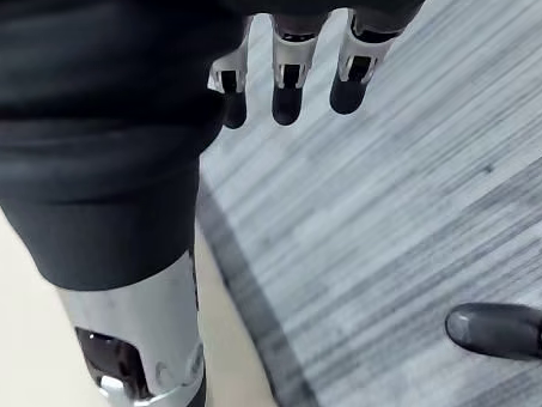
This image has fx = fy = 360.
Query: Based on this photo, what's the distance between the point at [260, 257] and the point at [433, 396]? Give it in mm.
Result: 352 mm.
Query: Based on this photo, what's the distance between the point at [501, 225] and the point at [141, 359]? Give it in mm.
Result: 607 mm.
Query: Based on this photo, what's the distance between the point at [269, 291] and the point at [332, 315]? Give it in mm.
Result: 125 mm.
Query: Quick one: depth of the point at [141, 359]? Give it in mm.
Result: 69 mm.
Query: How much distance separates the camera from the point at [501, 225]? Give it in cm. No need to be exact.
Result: 56 cm.
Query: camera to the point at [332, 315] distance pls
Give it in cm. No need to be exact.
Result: 64 cm.
